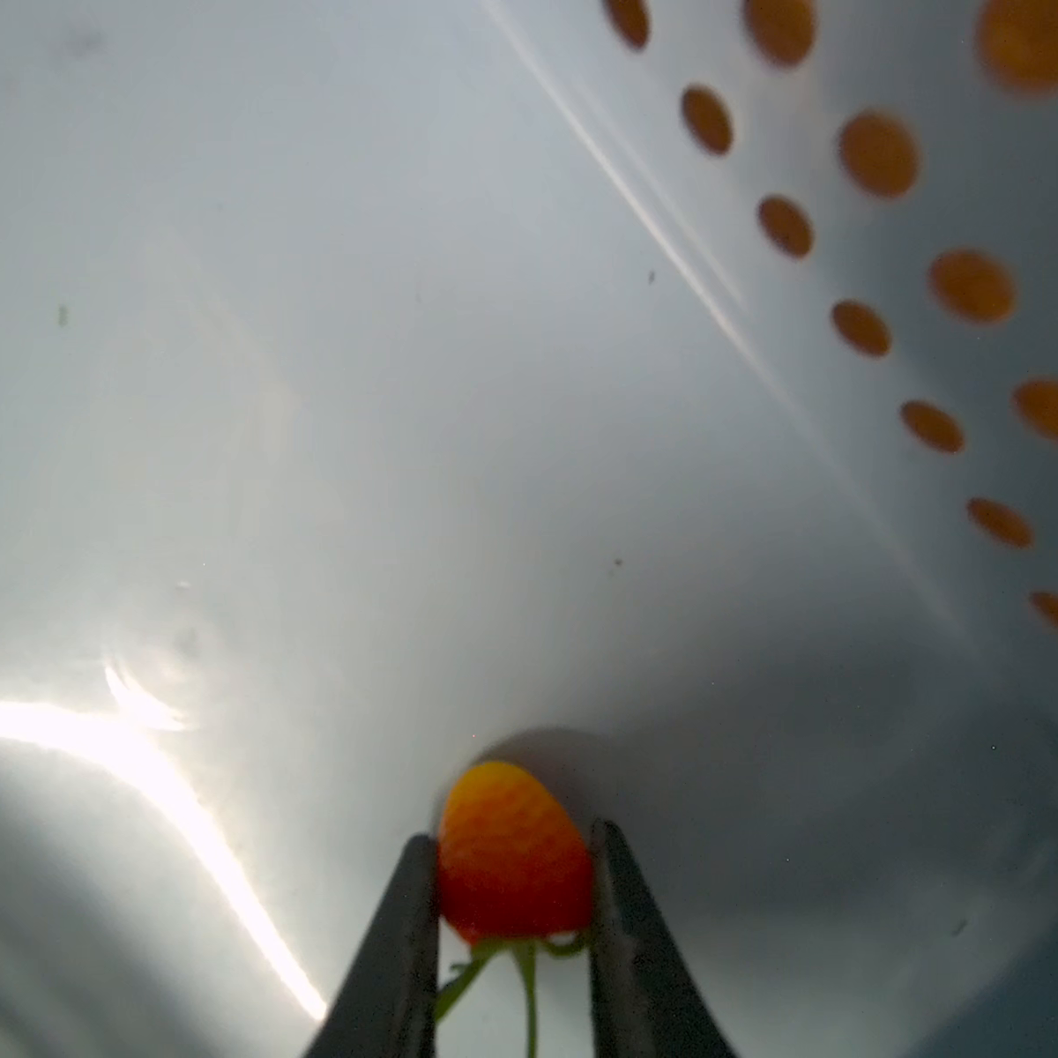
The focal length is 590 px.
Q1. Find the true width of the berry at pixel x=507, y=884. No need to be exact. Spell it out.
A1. Twenty-two millimetres

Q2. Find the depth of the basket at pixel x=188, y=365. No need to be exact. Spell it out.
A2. Eighty-nine millimetres

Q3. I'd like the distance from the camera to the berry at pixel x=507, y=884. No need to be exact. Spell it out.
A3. Eighty-four millimetres

